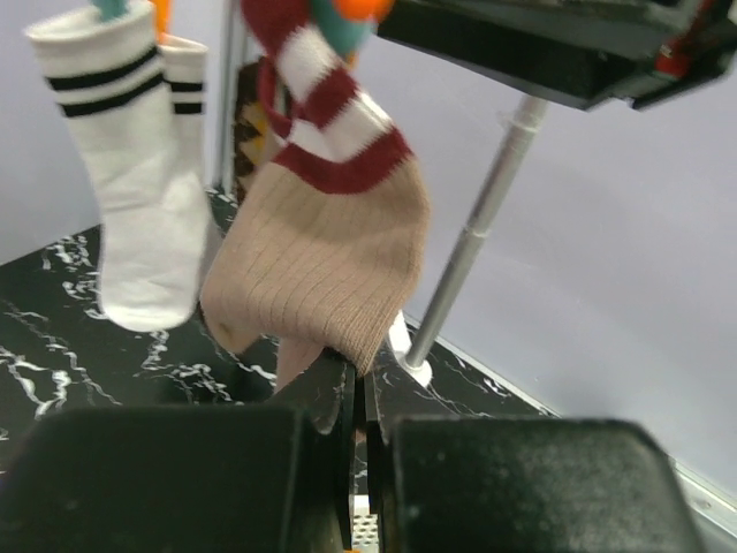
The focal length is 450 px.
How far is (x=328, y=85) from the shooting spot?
0.119 metres

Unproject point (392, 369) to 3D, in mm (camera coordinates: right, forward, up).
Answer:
(5, 104, -20)

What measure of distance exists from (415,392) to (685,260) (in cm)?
52.1

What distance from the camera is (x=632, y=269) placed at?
519 mm

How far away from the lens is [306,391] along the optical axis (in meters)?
0.088

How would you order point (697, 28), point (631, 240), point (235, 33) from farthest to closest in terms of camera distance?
point (235, 33)
point (631, 240)
point (697, 28)

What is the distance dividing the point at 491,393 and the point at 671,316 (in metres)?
0.237

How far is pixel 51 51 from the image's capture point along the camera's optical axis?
0.224 meters

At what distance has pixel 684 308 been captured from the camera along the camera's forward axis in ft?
1.672

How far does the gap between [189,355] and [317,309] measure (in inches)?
18.22

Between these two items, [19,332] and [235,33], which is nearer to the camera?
[19,332]

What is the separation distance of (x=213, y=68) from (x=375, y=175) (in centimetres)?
64.6

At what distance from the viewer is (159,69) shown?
0.253 m

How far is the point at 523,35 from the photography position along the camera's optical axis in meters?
0.151

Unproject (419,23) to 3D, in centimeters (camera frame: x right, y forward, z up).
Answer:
(1.7, 15.5, 9.0)

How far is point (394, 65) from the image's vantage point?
54.4 cm

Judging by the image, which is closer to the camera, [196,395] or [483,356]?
[196,395]

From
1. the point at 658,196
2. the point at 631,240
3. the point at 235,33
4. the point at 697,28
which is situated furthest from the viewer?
the point at 235,33

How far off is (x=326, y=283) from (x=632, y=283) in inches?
20.47

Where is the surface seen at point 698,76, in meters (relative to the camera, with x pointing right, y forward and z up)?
(0.083, 0.112, 0.051)

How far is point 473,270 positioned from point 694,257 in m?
0.256

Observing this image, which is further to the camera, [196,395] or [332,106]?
[196,395]

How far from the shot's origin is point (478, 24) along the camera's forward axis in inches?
6.00
